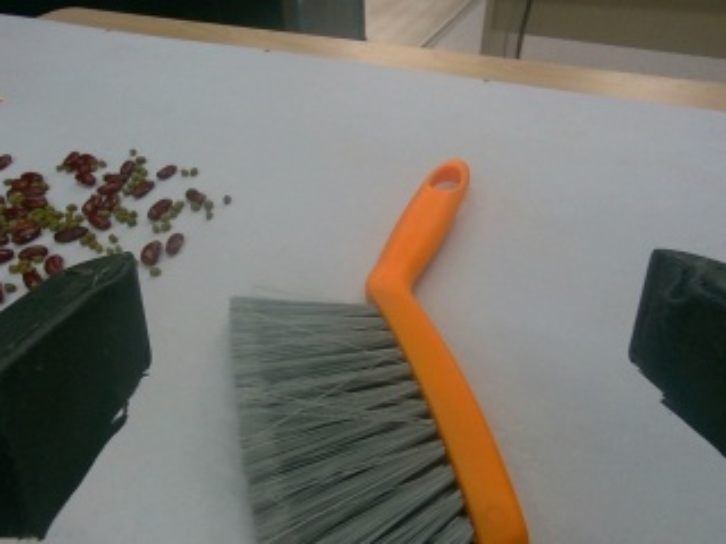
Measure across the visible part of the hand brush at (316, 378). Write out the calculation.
Real span ~ 8.0 cm
Endpoints: (239, 391), (452, 357)
Span in the image = sqrt((452 - 239)**2 + (391 - 357)**2) = 216 px
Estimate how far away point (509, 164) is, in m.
0.298
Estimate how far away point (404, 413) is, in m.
0.173
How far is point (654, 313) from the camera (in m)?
0.075
